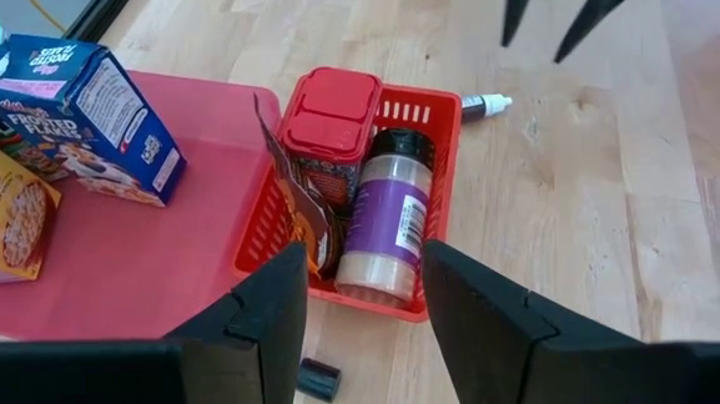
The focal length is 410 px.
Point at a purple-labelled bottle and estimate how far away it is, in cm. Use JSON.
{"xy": [377, 272], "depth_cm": 22.4}
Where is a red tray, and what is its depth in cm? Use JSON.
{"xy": [136, 272], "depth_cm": 28.9}
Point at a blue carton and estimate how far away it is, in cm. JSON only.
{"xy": [50, 81], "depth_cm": 21.8}
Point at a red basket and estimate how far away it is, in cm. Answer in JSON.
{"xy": [424, 110], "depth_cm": 27.9}
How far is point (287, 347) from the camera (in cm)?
8.0
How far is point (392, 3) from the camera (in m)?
0.405
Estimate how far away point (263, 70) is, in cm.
37.6
